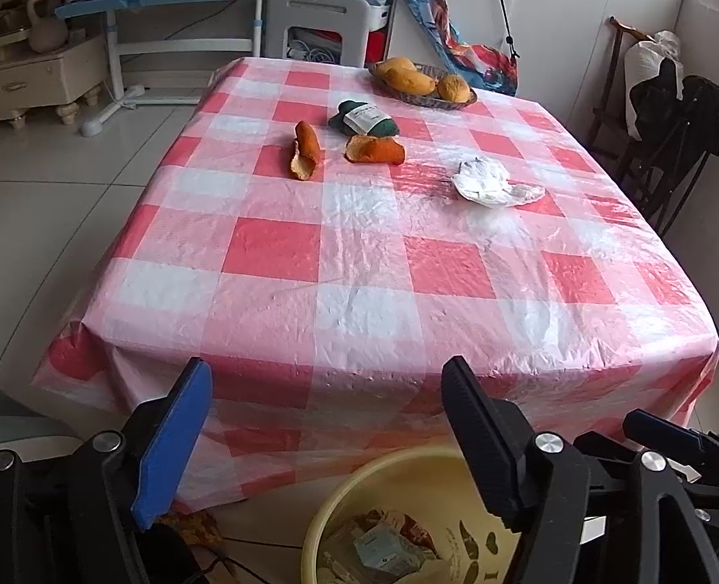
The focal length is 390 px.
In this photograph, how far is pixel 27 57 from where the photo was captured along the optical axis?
875mm

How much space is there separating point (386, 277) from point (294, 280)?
5.6 centimetres

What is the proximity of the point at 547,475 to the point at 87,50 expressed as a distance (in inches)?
66.78

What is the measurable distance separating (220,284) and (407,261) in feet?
0.39

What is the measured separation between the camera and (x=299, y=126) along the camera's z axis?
1.066ft

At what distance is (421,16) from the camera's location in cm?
103.5

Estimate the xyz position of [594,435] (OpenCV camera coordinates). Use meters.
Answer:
(0.097, 0.060, 0.133)

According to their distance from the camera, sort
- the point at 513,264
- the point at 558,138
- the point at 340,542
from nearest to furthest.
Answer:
the point at 513,264
the point at 340,542
the point at 558,138

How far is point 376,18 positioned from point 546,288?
3.867ft

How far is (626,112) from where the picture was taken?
1.15m

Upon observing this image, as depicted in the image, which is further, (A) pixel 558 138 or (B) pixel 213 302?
(A) pixel 558 138

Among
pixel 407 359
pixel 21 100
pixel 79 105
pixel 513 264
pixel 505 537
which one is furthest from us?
pixel 79 105

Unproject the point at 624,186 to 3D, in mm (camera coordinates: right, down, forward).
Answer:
(1046, -382, 1246)

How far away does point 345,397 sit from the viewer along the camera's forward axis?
21.1 cm

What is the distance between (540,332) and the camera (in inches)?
8.92

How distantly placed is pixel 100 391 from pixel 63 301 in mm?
629

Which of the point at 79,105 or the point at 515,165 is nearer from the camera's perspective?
the point at 515,165

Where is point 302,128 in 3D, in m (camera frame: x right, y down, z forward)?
(-0.049, -0.143, 0.323)

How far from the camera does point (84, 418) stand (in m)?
0.52

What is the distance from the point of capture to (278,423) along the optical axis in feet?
0.84

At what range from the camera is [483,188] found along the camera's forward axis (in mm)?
320

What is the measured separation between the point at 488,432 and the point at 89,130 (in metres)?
1.52

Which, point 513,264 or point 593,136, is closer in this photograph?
point 513,264
